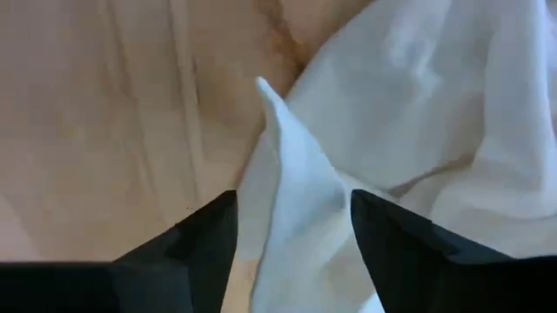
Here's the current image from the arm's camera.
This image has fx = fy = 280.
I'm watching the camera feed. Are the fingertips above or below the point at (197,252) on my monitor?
above
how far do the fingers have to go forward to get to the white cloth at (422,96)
0.037 m
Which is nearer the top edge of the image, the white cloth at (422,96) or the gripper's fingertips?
the white cloth at (422,96)
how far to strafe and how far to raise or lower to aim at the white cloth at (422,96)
0.057 m to the right, 0.035 m up
